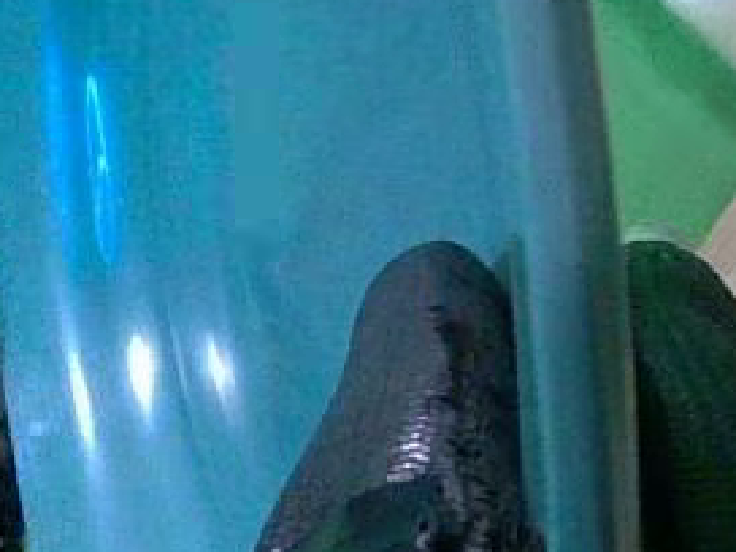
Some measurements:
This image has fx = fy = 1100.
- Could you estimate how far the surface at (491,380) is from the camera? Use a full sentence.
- From the lens, the surface at (491,380) is about 6.9 cm away.
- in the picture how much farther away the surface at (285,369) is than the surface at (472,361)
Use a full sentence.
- The depth of the surface at (285,369) minus the depth of the surface at (472,361) comes out to 10.6 cm.
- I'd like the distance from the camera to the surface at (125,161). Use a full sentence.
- The surface at (125,161) sits 21.9 cm from the camera.
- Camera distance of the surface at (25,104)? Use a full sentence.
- In camera coordinates, the surface at (25,104) has a depth of 22.6 cm.
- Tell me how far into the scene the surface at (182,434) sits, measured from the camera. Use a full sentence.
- Seen from the camera, the surface at (182,434) lies at a depth of 22.0 cm.
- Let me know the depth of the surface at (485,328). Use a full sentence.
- Measured from the camera, the surface at (485,328) is 7.4 cm away.
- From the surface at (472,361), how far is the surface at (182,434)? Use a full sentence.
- distance from the surface at (472,361) to the surface at (182,434) is roughly 15.8 cm
